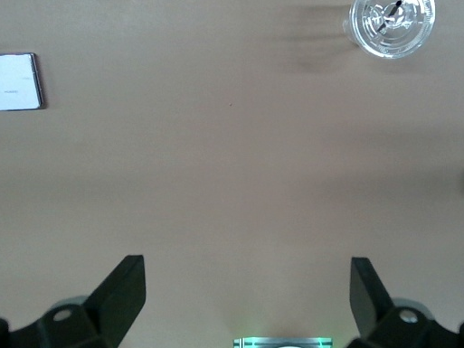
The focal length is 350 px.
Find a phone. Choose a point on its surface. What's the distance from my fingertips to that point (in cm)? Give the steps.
Where the fingertips would meet: at (251, 266), depth ~ 16.4 cm
Phone: at (12, 81), depth ~ 53.7 cm
Ahead = object depth - fingertip depth = 53.7 - 16.4 = 37.3 cm
Right of the fingertips ~ -39.5 cm
Down from the fingertips ~ -14.8 cm
Straight-line distance = sqrt(ahead**2 + right**2 + down**2) = sqrt(37.3**2 + (-39.5)**2 + (-14.8)**2) = 56.3 cm
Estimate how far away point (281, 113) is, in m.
0.579
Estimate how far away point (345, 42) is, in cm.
55.4
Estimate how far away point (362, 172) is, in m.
0.609
